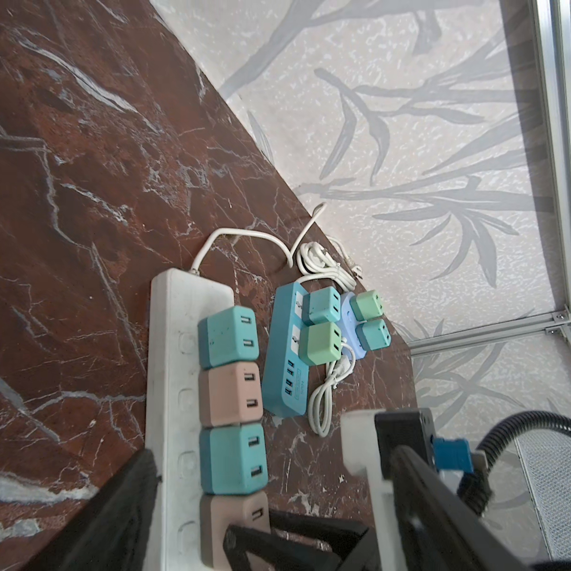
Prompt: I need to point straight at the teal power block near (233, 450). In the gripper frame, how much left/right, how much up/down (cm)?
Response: 3 centimetres left, then 11 centimetres down

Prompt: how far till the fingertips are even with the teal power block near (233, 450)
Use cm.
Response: 9 centimetres

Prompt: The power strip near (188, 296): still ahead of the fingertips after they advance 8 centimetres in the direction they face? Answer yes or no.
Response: yes

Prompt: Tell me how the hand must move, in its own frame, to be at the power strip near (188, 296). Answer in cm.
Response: 7 centimetres left, then 5 centimetres down, then 19 centimetres forward

